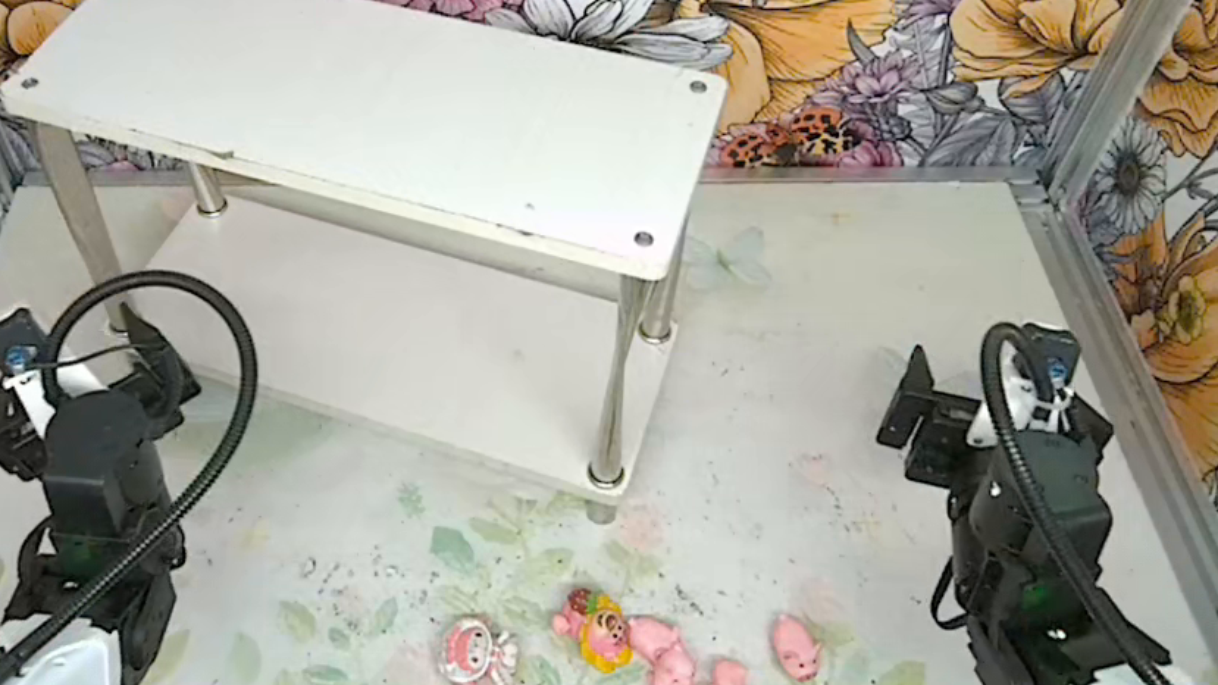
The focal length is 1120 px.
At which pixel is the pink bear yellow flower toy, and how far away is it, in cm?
(601, 623), 87.6 cm
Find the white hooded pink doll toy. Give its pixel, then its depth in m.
(472, 654), 0.855 m
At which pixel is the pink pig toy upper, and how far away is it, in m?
(661, 640), 0.884 m
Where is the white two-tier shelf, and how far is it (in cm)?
(479, 237), 72.7 cm
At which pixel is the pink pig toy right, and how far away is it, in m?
(794, 640), 0.885 m
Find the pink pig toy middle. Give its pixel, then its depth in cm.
(730, 681), 86.3 cm
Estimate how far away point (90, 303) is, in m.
0.673
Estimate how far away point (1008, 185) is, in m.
1.257
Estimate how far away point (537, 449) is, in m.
0.936
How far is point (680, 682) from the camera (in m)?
0.854
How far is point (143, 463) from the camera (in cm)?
64.9
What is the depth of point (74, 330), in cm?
67.9
